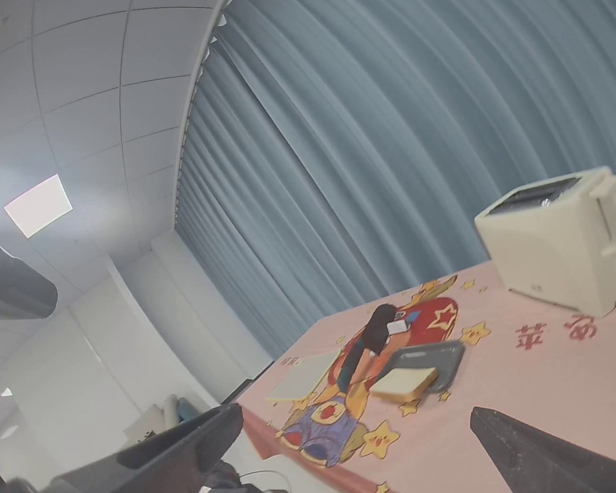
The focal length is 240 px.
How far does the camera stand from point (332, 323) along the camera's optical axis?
98.0 cm

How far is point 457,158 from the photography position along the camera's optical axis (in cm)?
88.7

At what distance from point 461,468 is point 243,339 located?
4.15 metres

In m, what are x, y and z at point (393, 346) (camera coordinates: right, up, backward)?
(0.184, -0.219, -0.483)

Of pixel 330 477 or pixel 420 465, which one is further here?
pixel 330 477

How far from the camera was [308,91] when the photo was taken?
50.78 inches

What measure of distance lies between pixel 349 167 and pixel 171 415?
357.0cm

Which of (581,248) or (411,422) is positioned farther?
(411,422)

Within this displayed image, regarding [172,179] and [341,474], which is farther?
[172,179]

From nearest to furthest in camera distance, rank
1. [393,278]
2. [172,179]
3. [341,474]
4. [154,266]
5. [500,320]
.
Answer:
[341,474], [500,320], [393,278], [172,179], [154,266]

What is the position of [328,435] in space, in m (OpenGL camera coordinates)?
(0.023, -0.325, -0.346)

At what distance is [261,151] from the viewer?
5.660 feet

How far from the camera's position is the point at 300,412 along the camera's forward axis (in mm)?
489

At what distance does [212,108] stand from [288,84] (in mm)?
923

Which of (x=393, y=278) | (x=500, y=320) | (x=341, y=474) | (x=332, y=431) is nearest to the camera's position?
(x=341, y=474)

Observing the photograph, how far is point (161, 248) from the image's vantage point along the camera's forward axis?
391.9 centimetres

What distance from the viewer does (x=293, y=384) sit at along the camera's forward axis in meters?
0.66

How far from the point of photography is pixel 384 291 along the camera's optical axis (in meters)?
1.48

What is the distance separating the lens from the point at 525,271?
0.933 ft

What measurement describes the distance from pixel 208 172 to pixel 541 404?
271.5 cm

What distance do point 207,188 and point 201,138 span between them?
52.4 centimetres

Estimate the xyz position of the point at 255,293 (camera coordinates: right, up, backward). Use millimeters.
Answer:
(-644, -554, -2941)

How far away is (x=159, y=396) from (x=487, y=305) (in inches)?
171.89
